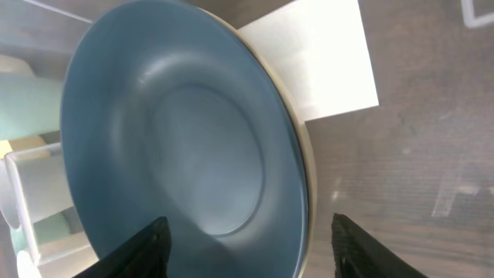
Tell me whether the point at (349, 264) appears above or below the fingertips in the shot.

below

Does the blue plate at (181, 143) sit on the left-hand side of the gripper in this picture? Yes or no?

yes

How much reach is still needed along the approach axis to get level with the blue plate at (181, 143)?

112 mm

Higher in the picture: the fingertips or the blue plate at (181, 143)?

the blue plate at (181, 143)

